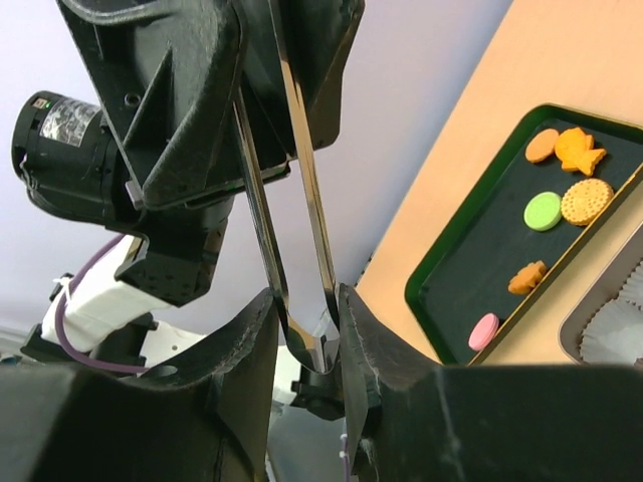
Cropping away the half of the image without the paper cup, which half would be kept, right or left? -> right
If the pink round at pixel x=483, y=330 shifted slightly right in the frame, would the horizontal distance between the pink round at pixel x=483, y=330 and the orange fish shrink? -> yes
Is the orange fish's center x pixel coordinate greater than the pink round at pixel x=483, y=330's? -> yes
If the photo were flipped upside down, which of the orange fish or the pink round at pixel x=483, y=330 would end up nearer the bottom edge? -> the orange fish
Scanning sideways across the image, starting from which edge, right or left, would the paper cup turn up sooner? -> right
